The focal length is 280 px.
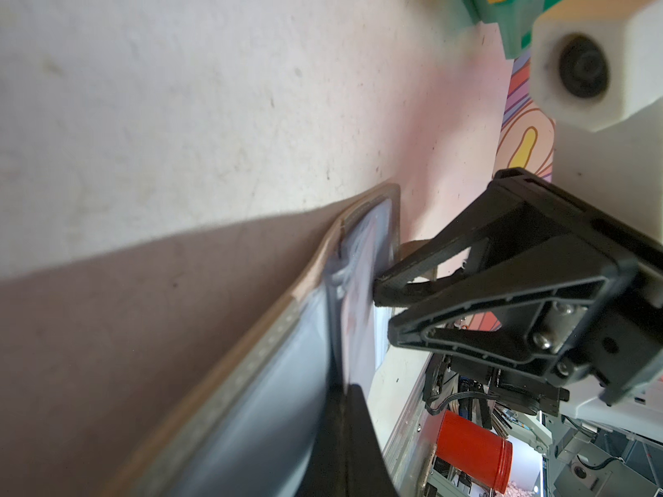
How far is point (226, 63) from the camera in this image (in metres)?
0.053

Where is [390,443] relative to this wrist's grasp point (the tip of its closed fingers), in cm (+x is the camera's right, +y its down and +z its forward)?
(5.3, 12.3, 16.8)

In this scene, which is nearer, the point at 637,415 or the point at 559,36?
the point at 559,36

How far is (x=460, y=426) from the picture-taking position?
27.20 inches

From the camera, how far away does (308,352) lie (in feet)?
0.285

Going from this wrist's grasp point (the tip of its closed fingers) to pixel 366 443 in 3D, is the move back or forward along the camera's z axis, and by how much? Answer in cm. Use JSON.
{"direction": "back", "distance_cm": 2.7}

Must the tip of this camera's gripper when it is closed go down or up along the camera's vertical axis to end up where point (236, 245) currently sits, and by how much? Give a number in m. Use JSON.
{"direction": "up", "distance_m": 0.050}

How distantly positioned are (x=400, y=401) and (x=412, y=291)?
0.173 metres

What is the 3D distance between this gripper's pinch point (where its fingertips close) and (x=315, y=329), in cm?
2.7

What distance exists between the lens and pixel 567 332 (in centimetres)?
11.0

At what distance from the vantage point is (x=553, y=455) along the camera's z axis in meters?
0.747

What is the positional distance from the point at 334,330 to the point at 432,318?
44mm

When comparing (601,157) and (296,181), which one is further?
(601,157)

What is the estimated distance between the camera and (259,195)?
0.068m

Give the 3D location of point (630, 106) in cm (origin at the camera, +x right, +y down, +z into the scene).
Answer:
(8.4, -3.7, 7.4)

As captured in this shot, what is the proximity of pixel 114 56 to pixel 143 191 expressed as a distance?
0.061ft

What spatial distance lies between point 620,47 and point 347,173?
0.079m

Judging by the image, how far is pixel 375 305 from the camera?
0.135 meters

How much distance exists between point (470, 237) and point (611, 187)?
5.5cm

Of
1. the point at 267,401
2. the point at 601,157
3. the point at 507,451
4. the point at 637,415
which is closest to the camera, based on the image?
the point at 267,401

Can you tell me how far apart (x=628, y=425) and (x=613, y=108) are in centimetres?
37.9

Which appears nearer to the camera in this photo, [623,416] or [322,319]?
[322,319]

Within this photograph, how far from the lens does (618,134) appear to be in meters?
0.093

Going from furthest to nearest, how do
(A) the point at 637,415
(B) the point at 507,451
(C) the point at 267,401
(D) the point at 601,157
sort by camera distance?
(B) the point at 507,451 → (A) the point at 637,415 → (D) the point at 601,157 → (C) the point at 267,401

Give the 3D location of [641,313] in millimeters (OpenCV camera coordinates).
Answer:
(116, 23, 99)

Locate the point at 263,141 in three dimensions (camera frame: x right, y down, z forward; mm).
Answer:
(-16, -23, 65)

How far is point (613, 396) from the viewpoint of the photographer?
0.114 metres
